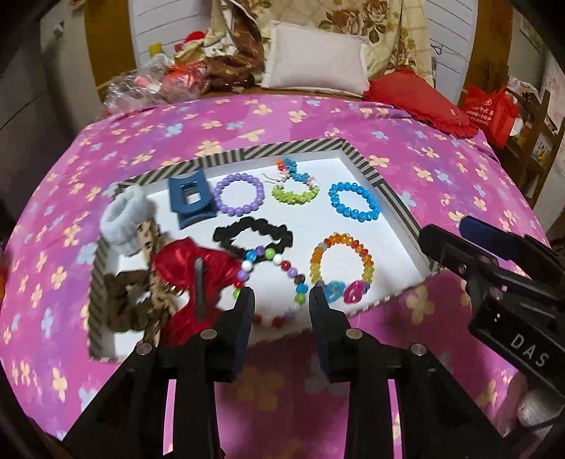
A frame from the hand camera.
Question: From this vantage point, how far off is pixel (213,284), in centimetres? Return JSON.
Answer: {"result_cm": 17.6}

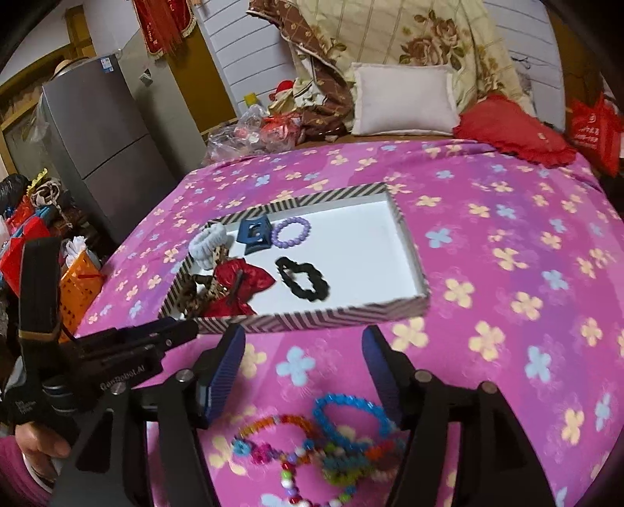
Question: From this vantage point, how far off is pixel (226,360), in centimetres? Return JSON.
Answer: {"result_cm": 8.8}

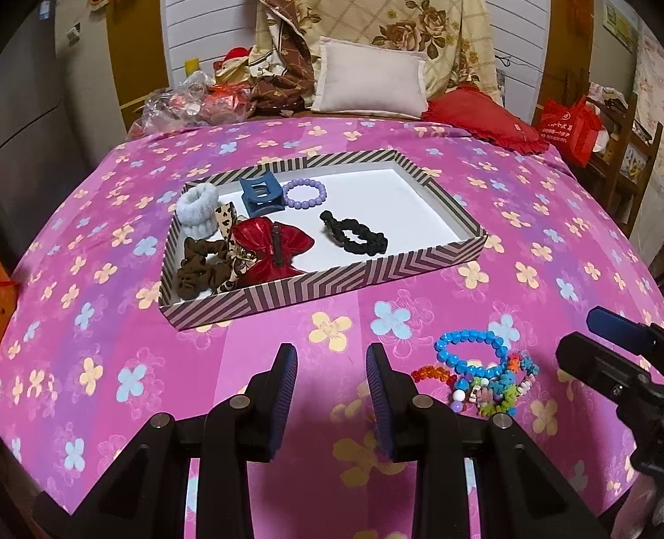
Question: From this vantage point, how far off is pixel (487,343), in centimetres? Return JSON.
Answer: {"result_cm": 20.8}

